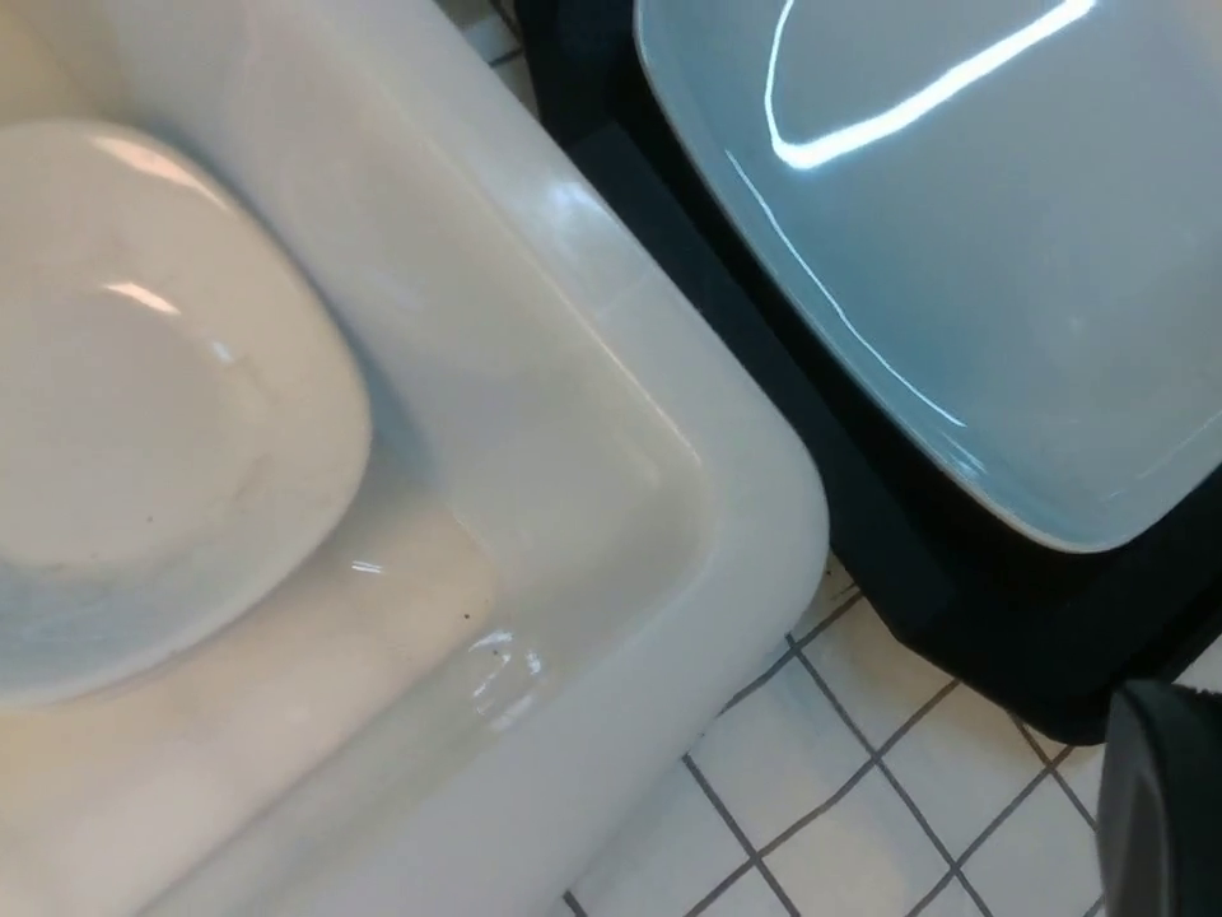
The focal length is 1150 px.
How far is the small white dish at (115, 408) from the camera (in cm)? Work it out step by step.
Actual span ≈ 11.9 cm
Edge pixels: (160, 144), (160, 660)
Span in the image = 660 - 144 = 516 px
Depth = focal length * actual span / span in the image = 1150 * 11.9 / 516 = 26.5 cm
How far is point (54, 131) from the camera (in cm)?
26.5
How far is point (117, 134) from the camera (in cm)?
26.8
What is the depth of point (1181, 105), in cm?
43.3
